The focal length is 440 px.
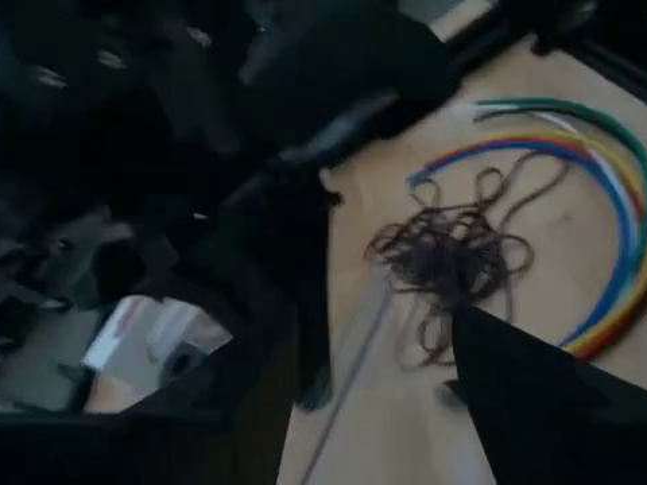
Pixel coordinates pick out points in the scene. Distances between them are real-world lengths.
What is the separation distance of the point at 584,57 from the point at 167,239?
429 mm

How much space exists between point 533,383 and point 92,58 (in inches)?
5.21

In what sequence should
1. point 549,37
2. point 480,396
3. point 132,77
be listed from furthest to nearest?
1. point 549,37
2. point 132,77
3. point 480,396

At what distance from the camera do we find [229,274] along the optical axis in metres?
0.16

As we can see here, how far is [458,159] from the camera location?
1.403 feet

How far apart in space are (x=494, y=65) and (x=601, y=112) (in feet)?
0.55

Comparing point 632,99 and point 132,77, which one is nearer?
point 132,77

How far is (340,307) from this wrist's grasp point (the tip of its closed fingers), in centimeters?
30.2

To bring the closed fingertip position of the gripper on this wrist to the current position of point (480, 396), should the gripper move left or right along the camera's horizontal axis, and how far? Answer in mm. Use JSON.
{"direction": "right", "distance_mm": 18}

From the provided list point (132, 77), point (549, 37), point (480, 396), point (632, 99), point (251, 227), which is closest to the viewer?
point (480, 396)

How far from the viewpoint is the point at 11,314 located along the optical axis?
3509 millimetres

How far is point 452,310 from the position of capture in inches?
12.78

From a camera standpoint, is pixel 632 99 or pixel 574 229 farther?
pixel 632 99

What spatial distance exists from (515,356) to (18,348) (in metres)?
4.20

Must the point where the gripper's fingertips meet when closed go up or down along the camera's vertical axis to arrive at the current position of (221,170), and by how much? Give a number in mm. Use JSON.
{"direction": "up", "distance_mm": 44}

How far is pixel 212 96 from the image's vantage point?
5.52 inches

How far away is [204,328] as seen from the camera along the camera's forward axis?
44.5 centimetres

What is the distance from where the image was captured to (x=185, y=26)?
0.469 feet

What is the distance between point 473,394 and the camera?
9.3 cm

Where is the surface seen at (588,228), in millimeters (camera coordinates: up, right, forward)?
(10, 187, 299)

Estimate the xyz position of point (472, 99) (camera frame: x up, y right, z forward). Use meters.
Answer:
(0.158, 0.164, 0.473)

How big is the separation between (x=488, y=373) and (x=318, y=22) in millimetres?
85

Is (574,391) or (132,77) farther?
(132,77)

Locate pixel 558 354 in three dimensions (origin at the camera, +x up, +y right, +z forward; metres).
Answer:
(-0.020, 0.042, 0.075)

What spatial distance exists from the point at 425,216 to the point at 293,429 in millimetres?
221

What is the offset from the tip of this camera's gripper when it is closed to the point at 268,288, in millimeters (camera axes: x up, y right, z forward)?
(4, -33, 42)

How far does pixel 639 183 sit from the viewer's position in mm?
288
